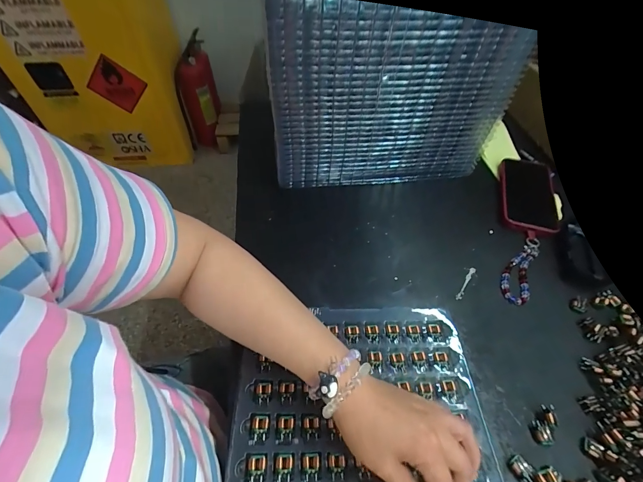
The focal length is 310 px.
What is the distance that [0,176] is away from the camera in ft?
0.436

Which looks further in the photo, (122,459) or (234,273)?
(234,273)

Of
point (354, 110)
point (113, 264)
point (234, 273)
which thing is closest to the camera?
point (113, 264)

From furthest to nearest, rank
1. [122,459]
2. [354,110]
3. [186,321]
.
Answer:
1. [186,321]
2. [354,110]
3. [122,459]

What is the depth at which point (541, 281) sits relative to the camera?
406 millimetres

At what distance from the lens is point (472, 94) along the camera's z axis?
1.405ft

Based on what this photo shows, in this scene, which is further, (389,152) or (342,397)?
(389,152)

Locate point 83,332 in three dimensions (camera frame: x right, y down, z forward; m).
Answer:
(-0.114, 0.044, 0.147)

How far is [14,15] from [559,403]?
2007mm

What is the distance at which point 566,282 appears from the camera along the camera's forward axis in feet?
1.336

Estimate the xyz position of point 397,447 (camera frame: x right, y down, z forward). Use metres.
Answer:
(0.057, 0.154, 0.227)

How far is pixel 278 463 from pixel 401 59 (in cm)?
45.4

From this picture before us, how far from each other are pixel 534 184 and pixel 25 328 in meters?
0.625

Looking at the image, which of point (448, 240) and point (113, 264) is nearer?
point (113, 264)

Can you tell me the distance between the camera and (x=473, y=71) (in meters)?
0.405

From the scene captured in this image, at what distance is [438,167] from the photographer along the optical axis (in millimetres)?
524

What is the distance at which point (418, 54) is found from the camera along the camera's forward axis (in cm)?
37.5

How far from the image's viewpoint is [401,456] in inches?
8.94

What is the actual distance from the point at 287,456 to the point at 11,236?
264 millimetres

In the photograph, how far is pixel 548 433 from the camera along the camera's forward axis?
0.958ft

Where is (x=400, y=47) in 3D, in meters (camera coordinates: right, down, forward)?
(0.095, -0.232, 0.366)

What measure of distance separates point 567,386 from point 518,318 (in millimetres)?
81

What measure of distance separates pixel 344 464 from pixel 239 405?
4.31 inches
